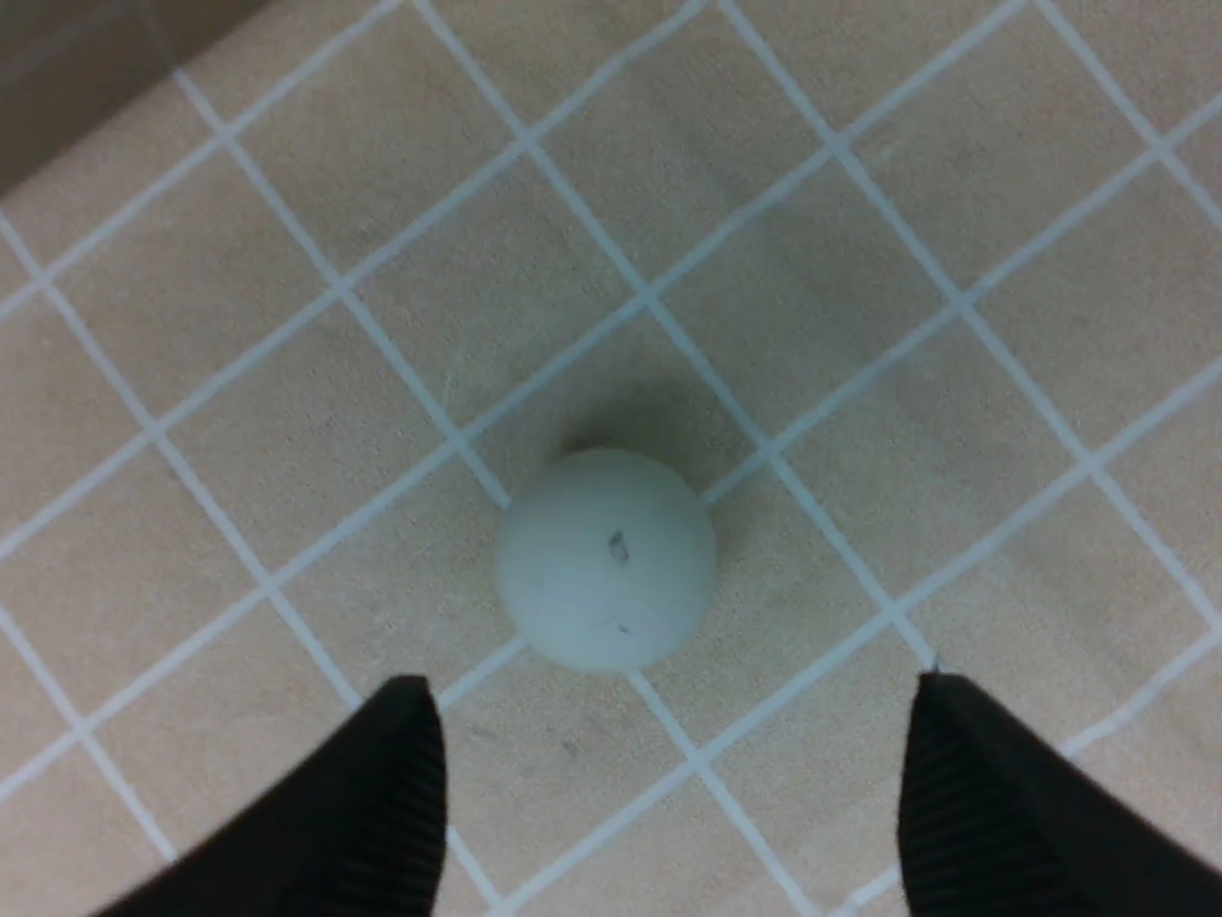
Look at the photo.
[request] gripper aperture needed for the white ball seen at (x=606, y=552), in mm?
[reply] around 37 mm
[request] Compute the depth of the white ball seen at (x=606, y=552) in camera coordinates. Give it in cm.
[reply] around 18.4 cm
